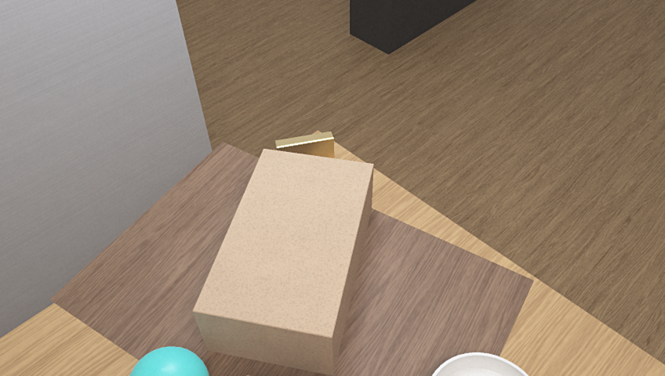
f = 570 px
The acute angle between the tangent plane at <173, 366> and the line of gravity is 69 deg.
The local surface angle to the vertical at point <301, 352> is 0 deg.
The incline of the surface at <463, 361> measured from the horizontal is 72 deg.
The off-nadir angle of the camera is 43 deg.
